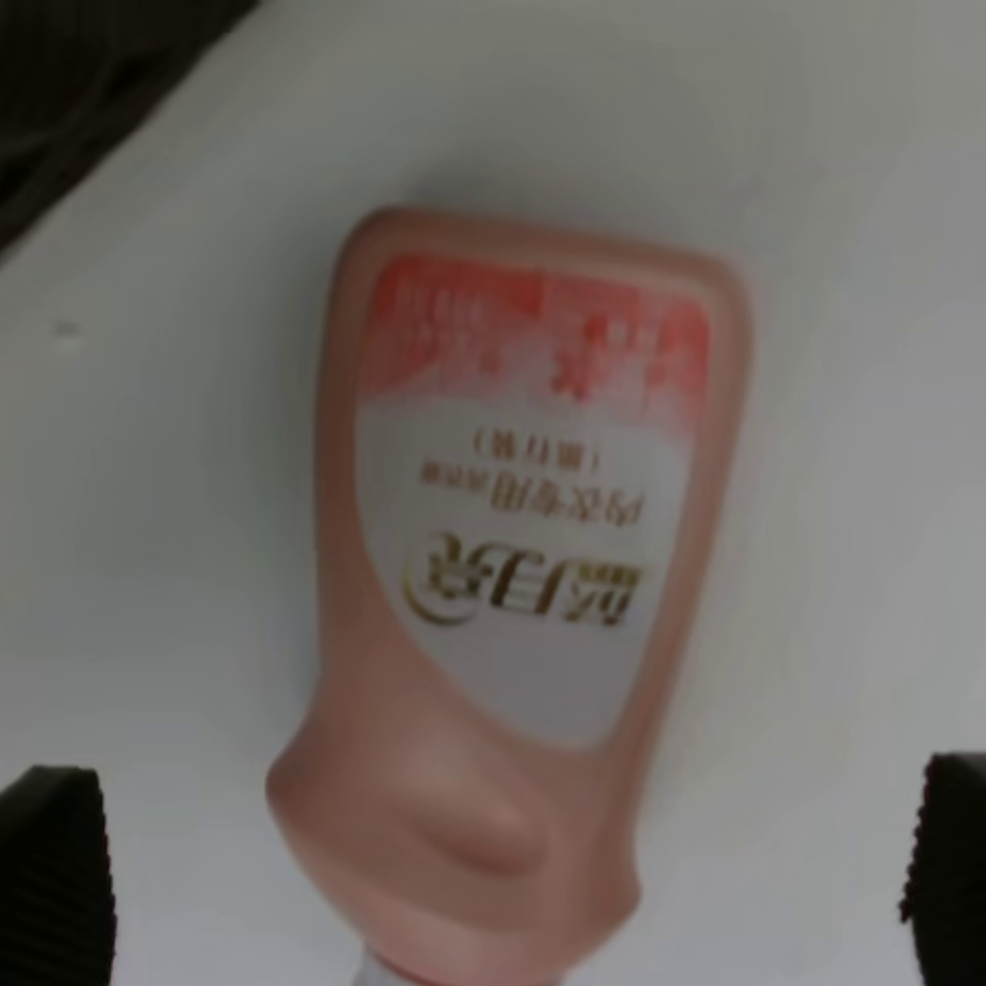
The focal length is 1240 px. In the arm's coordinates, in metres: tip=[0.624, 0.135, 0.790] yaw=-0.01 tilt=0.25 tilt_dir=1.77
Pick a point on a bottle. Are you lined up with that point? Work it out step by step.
Bottle: pixel (531, 389)
Going straight down, the gripper lands at: (510, 712)
Gap right in the picture ≈ 0.003 m
Gap up in the picture ≈ 0.039 m
Picture right, in the arm's axes = (cos(yaw), sin(yaw)) = (cos(-0.01), sin(-0.01)) = (1.000, -0.010)
Picture up, in the arm's axes = (-sin(yaw), cos(yaw)) = (0.010, 1.000)
Move = gap right × picture right + gap up × picture up = 0.003 × (1.000, -0.010) + 0.039 × (0.010, 1.000) = (0.003, 0.039) m
New position = tip + move = (0.624, 0.135) + (0.003, 0.039) = (0.627, 0.174) m
Length of the move = √(0.003² + 0.039²) = 0.039 m
Lined up (within 0.02 m)? 0.039 ≥ 0.02, so no
